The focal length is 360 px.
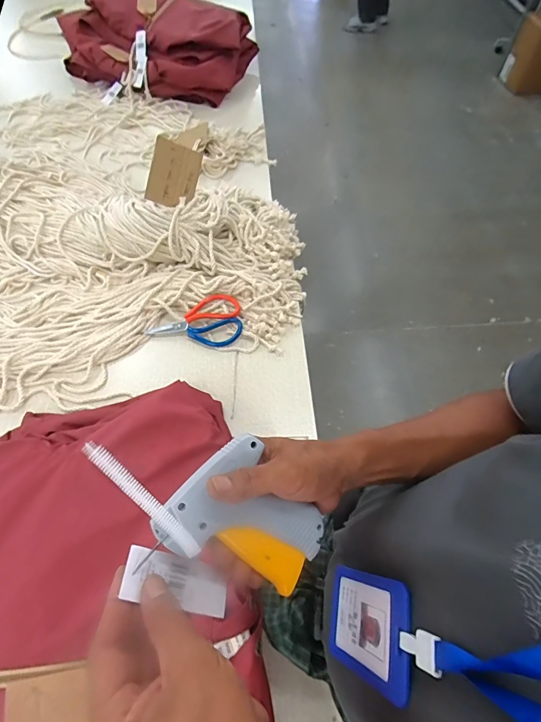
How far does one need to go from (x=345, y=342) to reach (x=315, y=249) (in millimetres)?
855

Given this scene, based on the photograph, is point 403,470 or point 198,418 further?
point 198,418

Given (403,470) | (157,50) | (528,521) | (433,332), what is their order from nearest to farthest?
(528,521) → (403,470) → (157,50) → (433,332)

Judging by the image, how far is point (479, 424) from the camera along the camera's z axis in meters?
0.334

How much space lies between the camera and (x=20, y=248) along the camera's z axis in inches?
30.18

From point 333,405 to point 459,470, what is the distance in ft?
3.691

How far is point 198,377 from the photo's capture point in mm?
648

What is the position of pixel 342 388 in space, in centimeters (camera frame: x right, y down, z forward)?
(28.3, 10.9, 144.0)

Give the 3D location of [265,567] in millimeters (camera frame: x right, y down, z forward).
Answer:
(-4, 156, 274)

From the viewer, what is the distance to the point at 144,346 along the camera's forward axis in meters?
0.677

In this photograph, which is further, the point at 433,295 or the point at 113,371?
the point at 433,295

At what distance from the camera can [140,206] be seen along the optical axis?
677mm

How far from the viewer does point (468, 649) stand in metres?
0.201

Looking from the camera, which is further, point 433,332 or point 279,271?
point 433,332

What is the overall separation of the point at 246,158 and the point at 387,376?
980mm

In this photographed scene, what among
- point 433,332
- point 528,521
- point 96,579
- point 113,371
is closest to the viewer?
point 528,521

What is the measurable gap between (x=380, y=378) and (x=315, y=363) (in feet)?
0.909

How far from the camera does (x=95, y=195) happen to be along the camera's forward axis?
0.849 meters

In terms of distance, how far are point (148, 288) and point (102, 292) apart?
0.101 meters

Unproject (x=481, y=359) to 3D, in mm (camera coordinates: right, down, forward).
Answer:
(883, -4, 1554)

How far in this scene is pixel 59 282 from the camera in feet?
2.463

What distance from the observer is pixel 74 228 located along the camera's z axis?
0.751m

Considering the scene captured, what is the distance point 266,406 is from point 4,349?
1.626 feet
